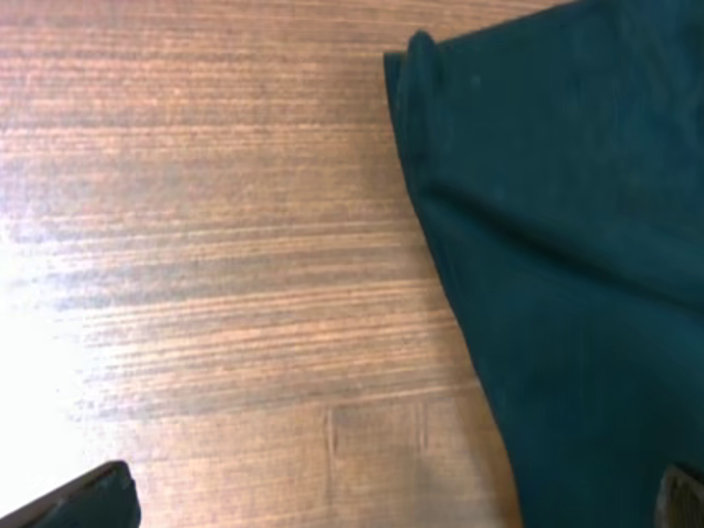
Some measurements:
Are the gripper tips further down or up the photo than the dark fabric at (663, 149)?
In the photo, the gripper tips appear further down.

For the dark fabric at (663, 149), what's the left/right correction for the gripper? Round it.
12 cm right.

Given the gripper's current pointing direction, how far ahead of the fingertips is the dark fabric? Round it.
The dark fabric: 18 cm.

